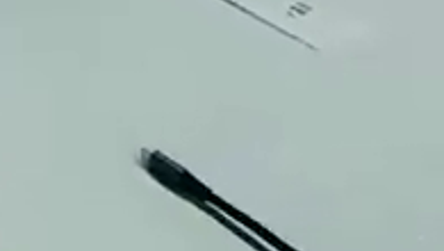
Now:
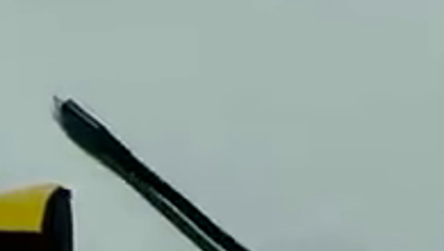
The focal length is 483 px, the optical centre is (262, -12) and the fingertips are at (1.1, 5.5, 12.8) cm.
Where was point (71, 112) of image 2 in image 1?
[158, 160]
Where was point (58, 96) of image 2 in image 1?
[145, 148]
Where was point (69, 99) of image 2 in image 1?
[156, 150]
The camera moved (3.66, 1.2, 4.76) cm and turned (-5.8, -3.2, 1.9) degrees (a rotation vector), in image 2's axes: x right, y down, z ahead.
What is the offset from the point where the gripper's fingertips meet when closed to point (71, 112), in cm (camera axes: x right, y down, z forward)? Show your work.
Match in image 1: (158, 160)
Lens distortion: too large to triangulate
Depth: about 15.6 cm
Right of the camera: about -6.7 cm
Down from the camera: about 4.4 cm
From the fingertips = (right, down, depth) - fingertips = (-6.7, 4.4, 15.6) - (1.1, 5.5, 12.8) = (-7.8, -1.1, 2.8) cm
Would closing now pinch that exact spot? no
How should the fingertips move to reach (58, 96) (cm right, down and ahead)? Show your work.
Match in image 1: (145, 148)
Lens distortion: too large to triangulate
Depth: about 16.9 cm
Right of the camera: about -7.8 cm
Down from the camera: about 4.1 cm
From the fingertips = (right, down, depth) - fingertips = (-7.8, 4.1, 16.9) - (1.1, 5.5, 12.8) = (-8.9, -1.4, 4.1) cm
Would closing now pinch that exact spot? no
